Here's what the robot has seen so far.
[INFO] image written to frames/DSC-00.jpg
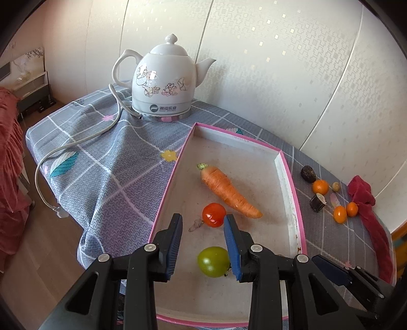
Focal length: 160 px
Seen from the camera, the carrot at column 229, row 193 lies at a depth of 198 millimetres.
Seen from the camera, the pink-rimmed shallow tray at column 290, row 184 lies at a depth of 235 millimetres.
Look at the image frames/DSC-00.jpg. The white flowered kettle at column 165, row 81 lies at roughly 255 millimetres from the camera.
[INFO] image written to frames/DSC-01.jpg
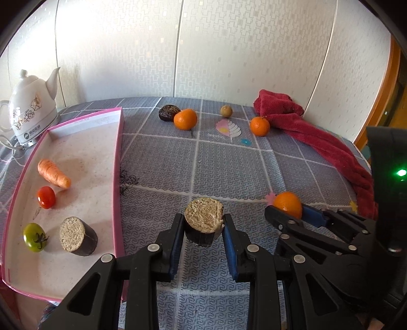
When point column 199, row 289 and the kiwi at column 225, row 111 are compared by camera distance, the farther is the kiwi at column 225, row 111.
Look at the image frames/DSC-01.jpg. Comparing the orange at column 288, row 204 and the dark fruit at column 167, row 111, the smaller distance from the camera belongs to the orange.
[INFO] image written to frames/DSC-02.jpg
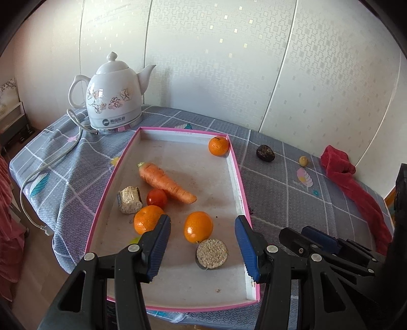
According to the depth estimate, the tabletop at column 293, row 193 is 267 millimetres from the camera.
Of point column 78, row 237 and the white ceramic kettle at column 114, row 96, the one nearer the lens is point column 78, row 237.
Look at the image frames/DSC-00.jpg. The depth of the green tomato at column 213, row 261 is 129 millimetres.
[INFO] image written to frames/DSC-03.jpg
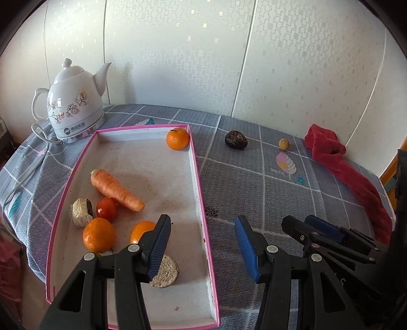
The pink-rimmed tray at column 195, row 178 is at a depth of 199 millimetres.
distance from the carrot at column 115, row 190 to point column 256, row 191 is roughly 197 millimetres
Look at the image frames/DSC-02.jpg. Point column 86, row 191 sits 193 millimetres from the camera.
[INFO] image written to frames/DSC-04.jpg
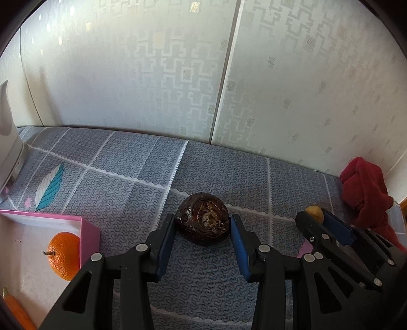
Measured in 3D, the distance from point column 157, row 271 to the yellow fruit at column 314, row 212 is 148 millimetres.
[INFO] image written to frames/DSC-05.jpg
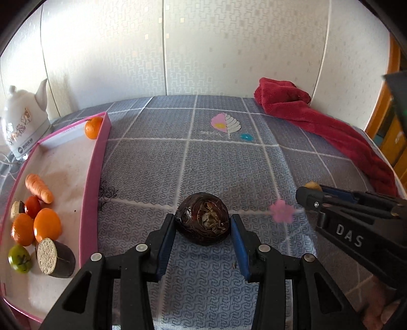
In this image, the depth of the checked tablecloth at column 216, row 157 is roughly 185 millimetres.
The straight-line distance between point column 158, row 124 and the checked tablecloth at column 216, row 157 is 117 millimetres.
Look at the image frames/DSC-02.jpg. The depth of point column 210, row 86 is 375 millimetres.
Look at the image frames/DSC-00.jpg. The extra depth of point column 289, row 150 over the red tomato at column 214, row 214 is 189 millimetres.
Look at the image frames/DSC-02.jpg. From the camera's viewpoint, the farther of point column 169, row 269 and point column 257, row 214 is point column 257, row 214.
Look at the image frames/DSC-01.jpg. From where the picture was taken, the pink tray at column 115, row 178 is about 148 millimetres away.
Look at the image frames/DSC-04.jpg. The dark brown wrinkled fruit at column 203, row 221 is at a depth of 106 millimetres.
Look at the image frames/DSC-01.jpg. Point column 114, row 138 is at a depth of 224 millimetres.
